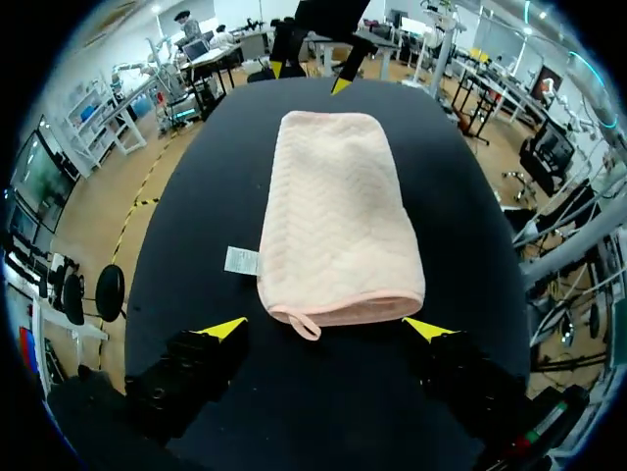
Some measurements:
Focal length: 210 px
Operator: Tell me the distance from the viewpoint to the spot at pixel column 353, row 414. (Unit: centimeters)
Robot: Approximately 17.1 centimeters.
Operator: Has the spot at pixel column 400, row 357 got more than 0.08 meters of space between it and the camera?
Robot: Yes.
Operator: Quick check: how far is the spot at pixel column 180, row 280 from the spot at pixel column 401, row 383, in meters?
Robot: My estimate is 0.312 meters.
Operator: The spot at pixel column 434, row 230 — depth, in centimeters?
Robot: That's 27.2 centimeters.
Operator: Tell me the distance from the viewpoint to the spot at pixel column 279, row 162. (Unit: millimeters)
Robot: Roughly 287 millimeters from the viewpoint.
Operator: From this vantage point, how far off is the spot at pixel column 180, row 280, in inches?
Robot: About 9.4 inches from the camera.
